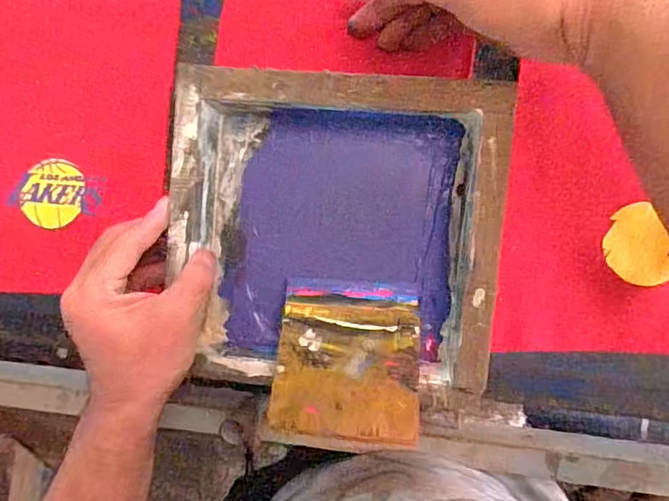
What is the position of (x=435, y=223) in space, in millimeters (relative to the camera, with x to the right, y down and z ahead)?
(79, -21, 399)

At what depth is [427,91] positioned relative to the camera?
13.69 inches

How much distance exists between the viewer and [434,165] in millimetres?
392

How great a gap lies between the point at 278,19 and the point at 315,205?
15.4 cm

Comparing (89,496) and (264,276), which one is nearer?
(89,496)

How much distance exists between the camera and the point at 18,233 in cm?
48.9

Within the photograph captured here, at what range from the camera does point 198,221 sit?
15.06 inches

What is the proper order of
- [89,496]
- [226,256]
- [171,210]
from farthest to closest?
[226,256] > [171,210] > [89,496]

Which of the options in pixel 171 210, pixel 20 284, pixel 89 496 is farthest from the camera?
pixel 20 284

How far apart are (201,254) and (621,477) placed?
14.83 inches

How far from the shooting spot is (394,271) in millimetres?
412

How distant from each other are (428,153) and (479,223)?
7.6 cm

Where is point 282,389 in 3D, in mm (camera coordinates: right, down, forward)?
(-37, 98, 364)

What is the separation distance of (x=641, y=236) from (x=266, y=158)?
0.957 feet

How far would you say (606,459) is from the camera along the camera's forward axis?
0.42m

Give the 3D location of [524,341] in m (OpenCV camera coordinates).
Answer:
(0.153, 0.073, 0.416)

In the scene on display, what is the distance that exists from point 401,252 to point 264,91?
163 mm

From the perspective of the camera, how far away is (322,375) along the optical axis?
36.9cm

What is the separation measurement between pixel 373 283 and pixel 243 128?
0.534 feet

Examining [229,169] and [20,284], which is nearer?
[229,169]

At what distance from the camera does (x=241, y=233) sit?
421mm

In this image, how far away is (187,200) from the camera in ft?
1.22

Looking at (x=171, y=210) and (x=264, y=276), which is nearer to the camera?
(x=171, y=210)
